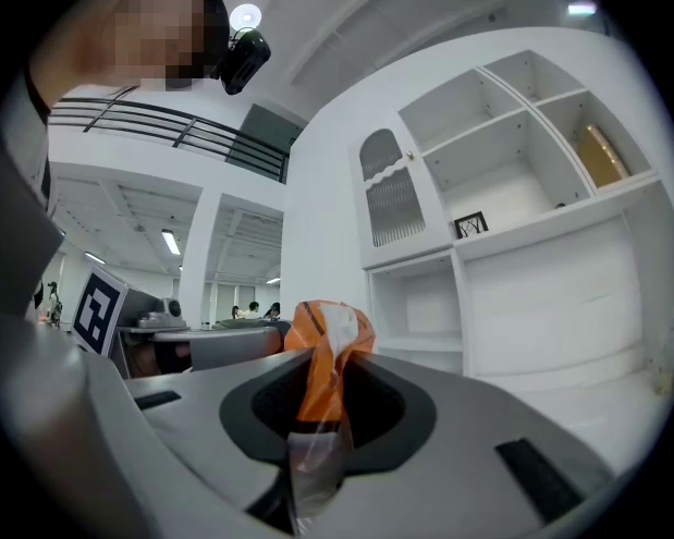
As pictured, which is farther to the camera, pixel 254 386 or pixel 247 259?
pixel 247 259

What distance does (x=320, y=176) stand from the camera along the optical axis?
4.640 feet

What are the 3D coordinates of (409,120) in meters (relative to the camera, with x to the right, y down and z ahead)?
(0.330, -0.670, 0.546)

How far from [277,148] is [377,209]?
2728 millimetres

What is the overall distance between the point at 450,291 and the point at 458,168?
46.1cm

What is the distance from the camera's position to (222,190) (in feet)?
4.856

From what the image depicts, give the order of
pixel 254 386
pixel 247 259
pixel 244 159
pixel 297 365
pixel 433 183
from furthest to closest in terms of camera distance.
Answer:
pixel 247 259, pixel 244 159, pixel 433 183, pixel 297 365, pixel 254 386

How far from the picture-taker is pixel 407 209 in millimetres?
463

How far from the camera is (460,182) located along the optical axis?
53.6 cm

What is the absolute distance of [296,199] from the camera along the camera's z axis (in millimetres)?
1738

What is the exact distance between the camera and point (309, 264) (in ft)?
4.304

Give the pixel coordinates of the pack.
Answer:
(326, 333)

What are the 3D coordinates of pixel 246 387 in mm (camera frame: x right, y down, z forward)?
(-36, 48, 54)

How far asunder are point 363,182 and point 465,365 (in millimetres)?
694

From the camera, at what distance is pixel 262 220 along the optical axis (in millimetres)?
2345

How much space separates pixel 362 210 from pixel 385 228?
14.0cm

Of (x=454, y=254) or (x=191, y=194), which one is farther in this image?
(x=191, y=194)

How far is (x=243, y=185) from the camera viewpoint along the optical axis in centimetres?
166.3
